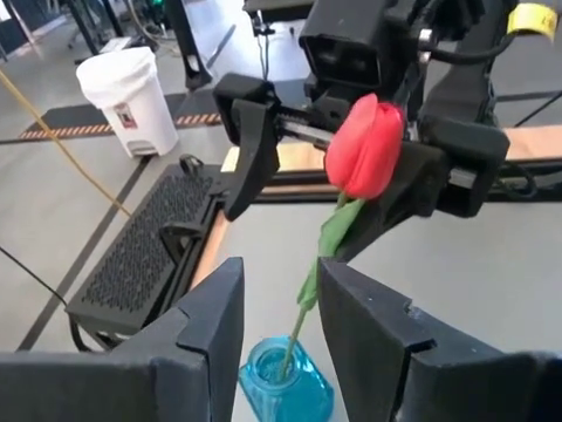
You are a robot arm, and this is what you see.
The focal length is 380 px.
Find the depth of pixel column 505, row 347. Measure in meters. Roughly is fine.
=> 0.41 m.
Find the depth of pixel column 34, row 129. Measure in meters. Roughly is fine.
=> 3.14 m.
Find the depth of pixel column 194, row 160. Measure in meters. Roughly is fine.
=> 1.25 m.
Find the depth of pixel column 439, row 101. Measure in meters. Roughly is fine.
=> 0.47 m.
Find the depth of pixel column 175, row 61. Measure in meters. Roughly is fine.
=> 3.58 m.
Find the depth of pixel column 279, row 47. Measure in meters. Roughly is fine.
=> 3.29 m.
